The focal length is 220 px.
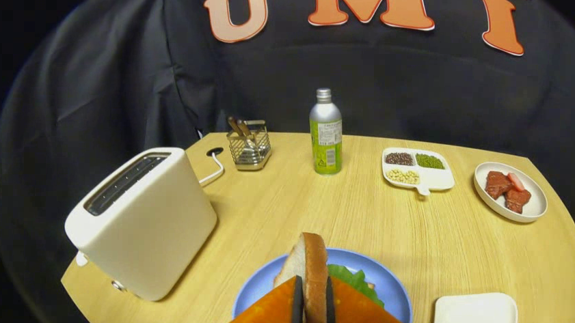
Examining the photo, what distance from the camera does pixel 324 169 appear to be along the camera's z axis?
470mm

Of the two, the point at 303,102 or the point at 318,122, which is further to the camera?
the point at 303,102

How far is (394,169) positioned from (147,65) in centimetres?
103.0

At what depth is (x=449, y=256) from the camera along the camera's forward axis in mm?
237

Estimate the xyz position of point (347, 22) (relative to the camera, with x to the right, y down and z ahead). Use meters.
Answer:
(0.153, -0.476, 0.514)

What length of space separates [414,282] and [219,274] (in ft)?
0.898

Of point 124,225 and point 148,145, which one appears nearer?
point 124,225

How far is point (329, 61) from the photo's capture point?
24.40 inches

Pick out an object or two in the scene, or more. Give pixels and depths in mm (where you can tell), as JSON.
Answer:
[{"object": "green bottle", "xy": [326, 133], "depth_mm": 422}, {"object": "white toaster", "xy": [143, 220], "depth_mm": 219}, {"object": "wire holder", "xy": [249, 144]}, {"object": "blue plate", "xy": [392, 289], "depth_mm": 196}, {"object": "wooden table", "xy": [281, 207], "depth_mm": 398}]

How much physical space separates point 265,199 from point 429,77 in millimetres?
583

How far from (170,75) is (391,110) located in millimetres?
913

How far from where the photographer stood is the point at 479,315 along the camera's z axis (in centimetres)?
12.6

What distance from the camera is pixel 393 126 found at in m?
0.647

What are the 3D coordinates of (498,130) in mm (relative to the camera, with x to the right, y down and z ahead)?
(652, -147, 468)

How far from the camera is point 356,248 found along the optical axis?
0.292 m

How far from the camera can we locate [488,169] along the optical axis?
15.00 inches

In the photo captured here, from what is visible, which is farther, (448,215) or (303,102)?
(303,102)

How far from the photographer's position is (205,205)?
0.330 metres
